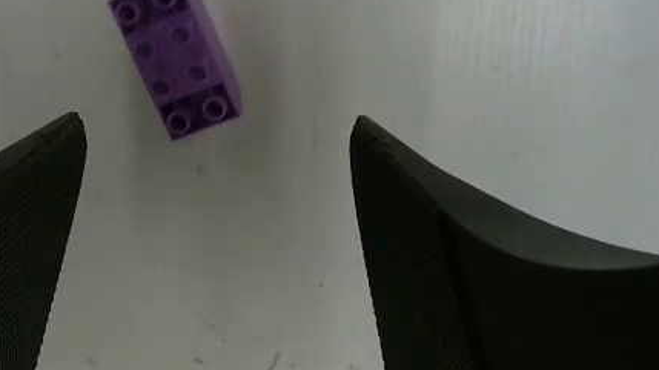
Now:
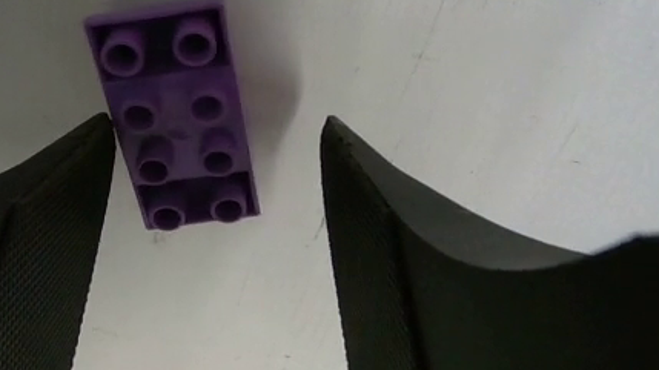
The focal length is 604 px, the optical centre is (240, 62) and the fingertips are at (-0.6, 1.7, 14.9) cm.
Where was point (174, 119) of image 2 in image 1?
[163, 47]
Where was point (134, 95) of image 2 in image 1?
[139, 37]
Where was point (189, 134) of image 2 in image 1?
[174, 56]
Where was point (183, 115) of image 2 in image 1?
[168, 44]
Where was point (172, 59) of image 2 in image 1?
[153, 7]
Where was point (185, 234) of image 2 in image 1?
[216, 152]
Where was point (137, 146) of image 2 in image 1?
[147, 71]
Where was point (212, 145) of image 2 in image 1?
[190, 61]
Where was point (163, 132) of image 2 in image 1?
[160, 58]
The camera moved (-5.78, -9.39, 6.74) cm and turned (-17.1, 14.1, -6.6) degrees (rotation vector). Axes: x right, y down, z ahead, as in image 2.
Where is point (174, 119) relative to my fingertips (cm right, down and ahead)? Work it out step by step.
Match in image 1: (163, 47)
Lens distortion: small
With the camera's turn undone = (163, 47) rotated by (17.1, -14.1, 6.6) degrees = (7, -168)
Shift in y = -168 − 119 = -287 px
Pixels from centre = -168 − 62 = -230 px
Depth = (focal length × move down − pixels from centre × move ahead) ÷ shift = (604 × (-9.39) − (-230) × 6.74) ÷ (-287) = (-5671.56 − (-1550.2)) ÷ (-287) = -4121.36 ÷ (-287) = 14.4 cm
Right of the camera = (x − centre x) × depth ÷ focal length = (174 − 240) × 14.4 ÷ 604 = -1.6 cm
Down from the camera = (y − centre y) × depth ÷ focal length = (119 − 62) × 14.4 ÷ 604 = 1.4 cm
Offset = (right, down, depth) − fingertips = (-1.6, 1.4, 14.4) − (-0.6, 1.7, 14.9) = (-1.0, -0.3, -0.5) cm
If I closed now, would that point be between the fingertips? yes
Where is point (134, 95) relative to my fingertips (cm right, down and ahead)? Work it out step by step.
Match in image 1: (139, 37)
Lens distortion: small
With the camera's turn undone = (139, 37) rotated by (17.1, -14.1, 6.6) degrees = (-22, -185)
Shift in y = -185 − 95 = -280 px
Pixels from centre = -185 − 62 = -247 px
Depth = (focal length × move down − pixels from centre × move ahead) ÷ shift = (604 × (-9.39) − (-247) × 6.74) ÷ (-280) = (-5671.56 − (-1664.78)) ÷ (-280) = -4006.78 ÷ (-280) = 14.3 cm
Right of the camera = (x − centre x) × depth ÷ focal length = (134 − 240) × 14.3 ÷ 604 = -2.5 cm
Down from the camera = (y − centre y) × depth ÷ focal length = (95 − 62) × 14.3 ÷ 604 = 0.8 cm
Offset = (right, down, depth) − fingertips = (-2.5, 0.8, 14.3) − (-0.6, 1.7, 14.9) = (-1.9, -0.9, -0.6) cm
If I closed now, would that point be between the fingertips? maybe
